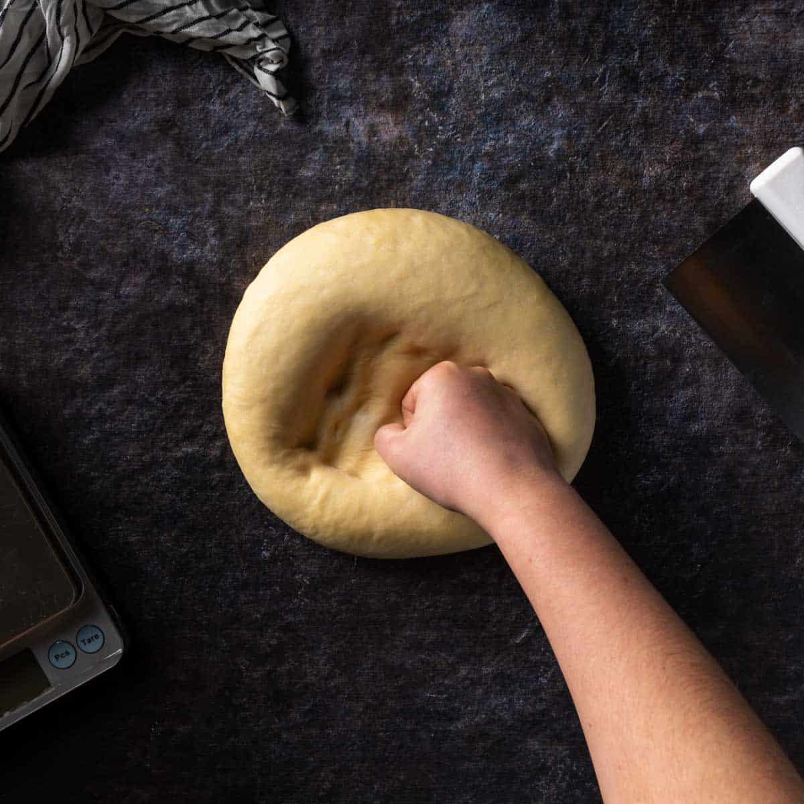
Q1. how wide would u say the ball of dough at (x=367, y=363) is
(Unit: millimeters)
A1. 210 millimeters.

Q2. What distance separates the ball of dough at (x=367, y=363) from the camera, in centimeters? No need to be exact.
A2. 65 centimeters.

